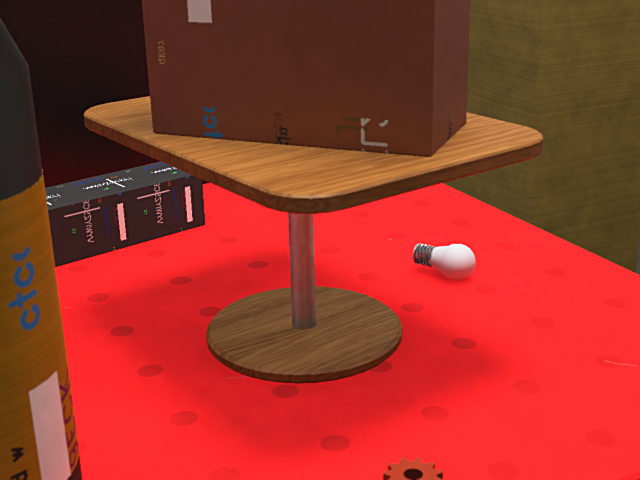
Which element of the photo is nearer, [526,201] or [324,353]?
[324,353]

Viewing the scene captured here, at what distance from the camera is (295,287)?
0.522m

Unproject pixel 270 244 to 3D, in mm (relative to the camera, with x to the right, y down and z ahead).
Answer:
(-35, 3, 675)

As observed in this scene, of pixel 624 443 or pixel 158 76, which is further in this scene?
pixel 158 76

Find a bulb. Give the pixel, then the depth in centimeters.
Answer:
(446, 259), 59.8 centimeters

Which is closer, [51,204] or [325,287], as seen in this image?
[325,287]

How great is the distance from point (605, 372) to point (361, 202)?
186 millimetres

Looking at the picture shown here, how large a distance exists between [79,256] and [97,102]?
5.96 inches

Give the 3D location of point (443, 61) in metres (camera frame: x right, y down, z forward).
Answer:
(0.055, -0.079, 0.424)

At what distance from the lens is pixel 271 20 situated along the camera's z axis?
43.1 centimetres

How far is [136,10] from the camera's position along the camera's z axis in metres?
0.723

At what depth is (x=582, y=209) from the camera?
92.07 inches

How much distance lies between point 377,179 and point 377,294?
204 mm

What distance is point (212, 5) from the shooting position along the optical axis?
1.442 ft

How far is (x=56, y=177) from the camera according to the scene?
0.765 meters

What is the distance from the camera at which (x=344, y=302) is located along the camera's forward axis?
0.562 m

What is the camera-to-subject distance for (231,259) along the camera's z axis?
650 mm

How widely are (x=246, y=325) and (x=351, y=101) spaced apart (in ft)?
0.533
